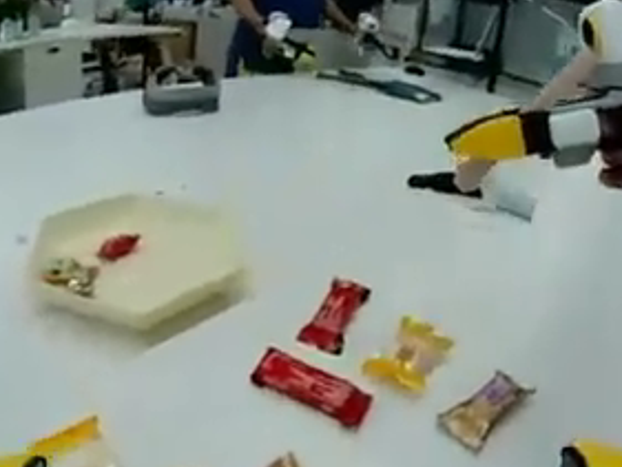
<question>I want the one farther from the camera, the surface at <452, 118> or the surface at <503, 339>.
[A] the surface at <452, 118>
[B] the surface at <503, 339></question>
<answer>[A] the surface at <452, 118></answer>
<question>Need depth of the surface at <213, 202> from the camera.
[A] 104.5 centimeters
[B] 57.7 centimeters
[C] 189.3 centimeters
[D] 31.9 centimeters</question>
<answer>[B] 57.7 centimeters</answer>
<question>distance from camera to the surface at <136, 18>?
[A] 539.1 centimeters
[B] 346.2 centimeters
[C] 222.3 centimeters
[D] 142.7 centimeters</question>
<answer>[B] 346.2 centimeters</answer>
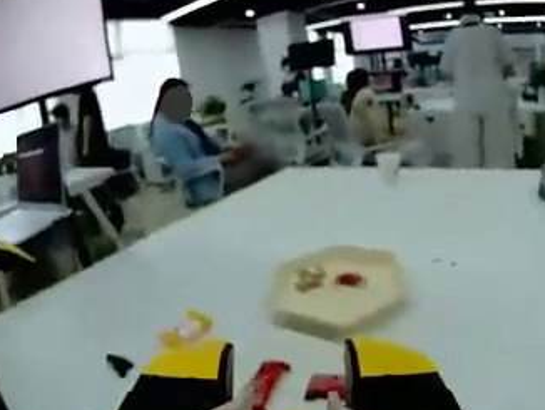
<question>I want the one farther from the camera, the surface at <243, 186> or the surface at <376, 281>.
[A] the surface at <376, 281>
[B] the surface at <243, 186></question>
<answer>[B] the surface at <243, 186></answer>
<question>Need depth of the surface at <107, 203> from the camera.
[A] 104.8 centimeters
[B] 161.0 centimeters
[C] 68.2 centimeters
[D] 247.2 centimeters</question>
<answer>[D] 247.2 centimeters</answer>
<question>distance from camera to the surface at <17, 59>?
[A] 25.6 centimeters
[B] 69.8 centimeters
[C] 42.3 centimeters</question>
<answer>[B] 69.8 centimeters</answer>
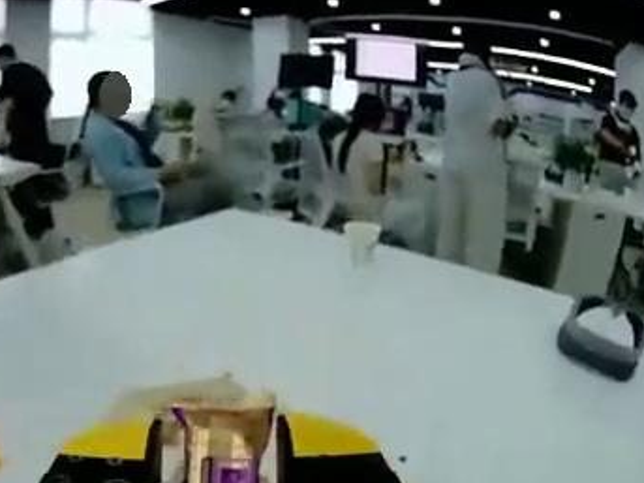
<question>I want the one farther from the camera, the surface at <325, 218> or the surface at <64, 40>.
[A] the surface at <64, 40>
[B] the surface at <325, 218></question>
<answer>[A] the surface at <64, 40></answer>
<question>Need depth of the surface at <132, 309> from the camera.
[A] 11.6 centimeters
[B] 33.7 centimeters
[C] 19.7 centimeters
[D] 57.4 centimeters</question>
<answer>[D] 57.4 centimeters</answer>
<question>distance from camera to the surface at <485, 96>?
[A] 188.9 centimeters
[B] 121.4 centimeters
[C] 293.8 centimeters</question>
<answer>[A] 188.9 centimeters</answer>
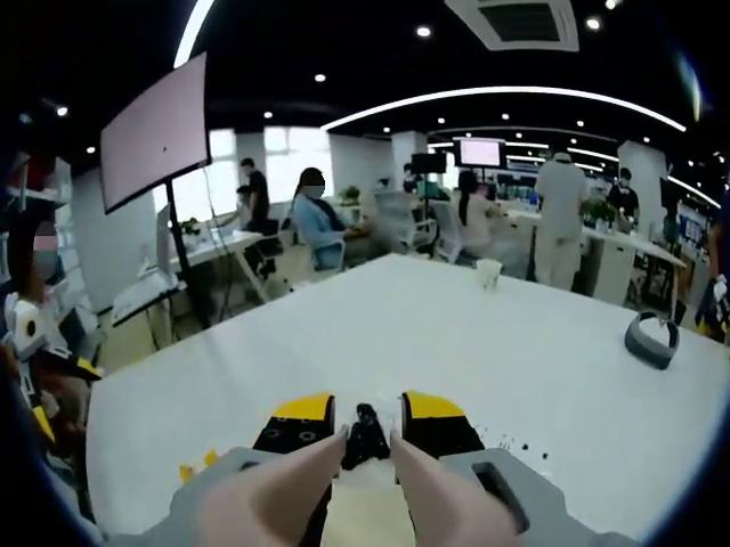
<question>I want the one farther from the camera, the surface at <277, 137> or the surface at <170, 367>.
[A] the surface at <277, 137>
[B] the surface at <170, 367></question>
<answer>[A] the surface at <277, 137></answer>
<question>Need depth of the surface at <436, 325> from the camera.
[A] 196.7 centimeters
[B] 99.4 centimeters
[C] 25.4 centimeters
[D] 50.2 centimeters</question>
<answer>[D] 50.2 centimeters</answer>
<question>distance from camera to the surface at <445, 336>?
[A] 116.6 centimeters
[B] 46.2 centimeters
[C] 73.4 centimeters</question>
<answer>[B] 46.2 centimeters</answer>
